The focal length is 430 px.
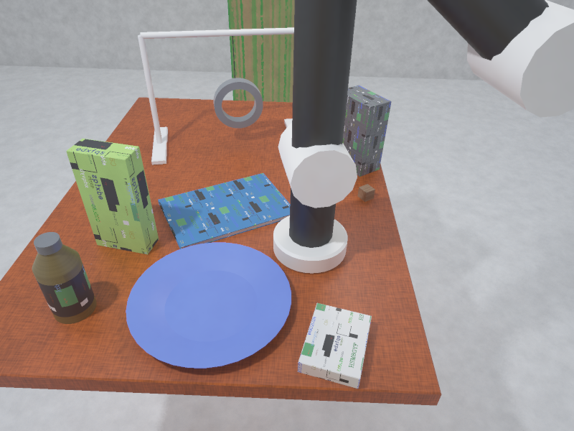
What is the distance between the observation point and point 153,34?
853 millimetres

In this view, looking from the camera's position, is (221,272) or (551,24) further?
(221,272)

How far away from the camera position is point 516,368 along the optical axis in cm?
146.1

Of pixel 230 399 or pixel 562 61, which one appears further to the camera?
pixel 230 399

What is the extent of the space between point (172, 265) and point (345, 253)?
280mm

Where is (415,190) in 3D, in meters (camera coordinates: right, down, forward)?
(0.677, -0.130, 2.285)

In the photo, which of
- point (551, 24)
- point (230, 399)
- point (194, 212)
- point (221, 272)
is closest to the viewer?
point (551, 24)

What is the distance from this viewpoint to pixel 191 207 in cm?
81.3

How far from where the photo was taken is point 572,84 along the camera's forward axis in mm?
421

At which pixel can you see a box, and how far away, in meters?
(115, 194), 0.655 meters

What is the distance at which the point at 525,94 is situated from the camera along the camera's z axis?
41.8 cm

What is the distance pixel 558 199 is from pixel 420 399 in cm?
212.9

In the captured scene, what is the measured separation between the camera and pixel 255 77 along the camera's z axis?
8.411 feet

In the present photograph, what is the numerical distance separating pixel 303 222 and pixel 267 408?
35.04 inches

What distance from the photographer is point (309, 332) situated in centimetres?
57.9

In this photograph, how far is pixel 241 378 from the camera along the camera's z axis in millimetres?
549

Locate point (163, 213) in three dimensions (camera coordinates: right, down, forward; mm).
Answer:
(-229, -3, 809)

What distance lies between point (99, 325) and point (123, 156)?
0.785 ft
